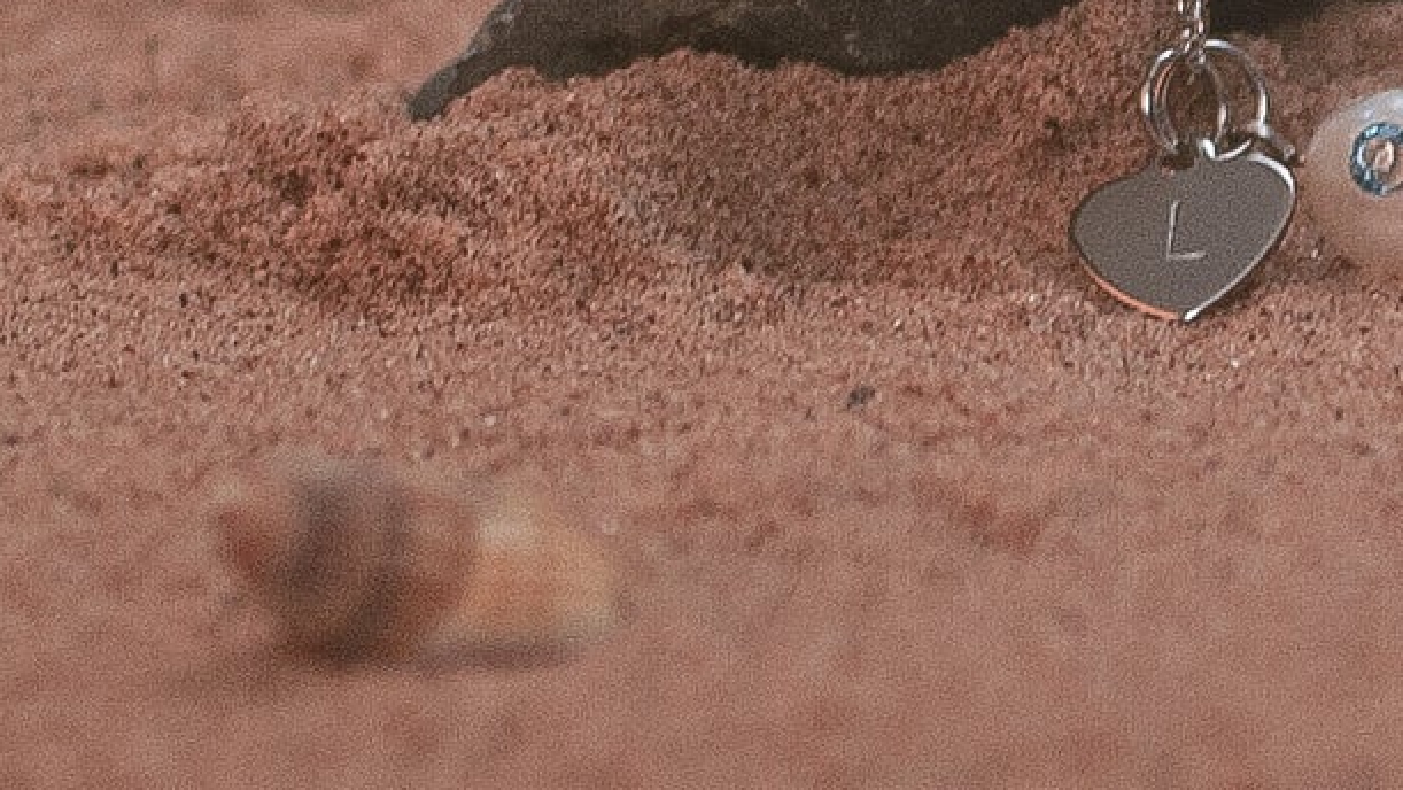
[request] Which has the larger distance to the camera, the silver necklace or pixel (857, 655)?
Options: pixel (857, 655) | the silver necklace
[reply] the silver necklace
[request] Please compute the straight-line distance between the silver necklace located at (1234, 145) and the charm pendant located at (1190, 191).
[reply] 5 mm
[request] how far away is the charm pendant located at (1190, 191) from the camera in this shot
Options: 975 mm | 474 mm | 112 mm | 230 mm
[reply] 230 mm
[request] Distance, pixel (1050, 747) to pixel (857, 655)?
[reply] 10 mm
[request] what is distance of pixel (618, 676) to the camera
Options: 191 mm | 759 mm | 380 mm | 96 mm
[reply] 191 mm
